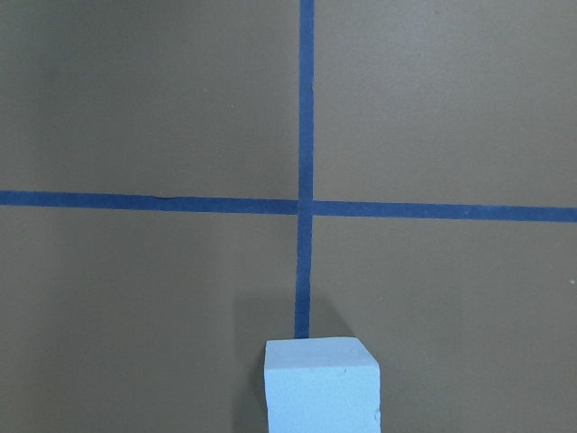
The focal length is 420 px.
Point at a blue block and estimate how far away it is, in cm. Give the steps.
Pixel: (321, 381)
Edges: (265, 385), (379, 385)
Size in the image = 379 − 265 = 114 px
Physical size ≈ 5.7 cm
Depth = focal length × physical size ÷ size in the image = 420 × 5.7 ÷ 114 = 21.0 cm
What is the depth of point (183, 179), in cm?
28.0
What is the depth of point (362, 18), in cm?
28.7
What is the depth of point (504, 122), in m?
0.283
